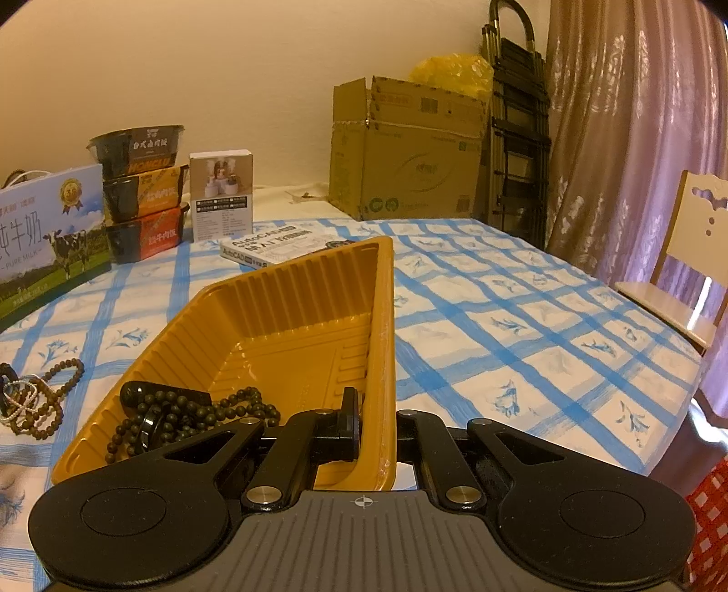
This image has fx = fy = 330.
The camera sees the spot at pixel (310, 195) at a depth of 114 cm.
Given the spot at pixel (184, 124) and the spot at pixel (438, 89), the farther one from the lens is the spot at pixel (184, 124).
The camera is separated from the spot at pixel (199, 60) by 86 cm.
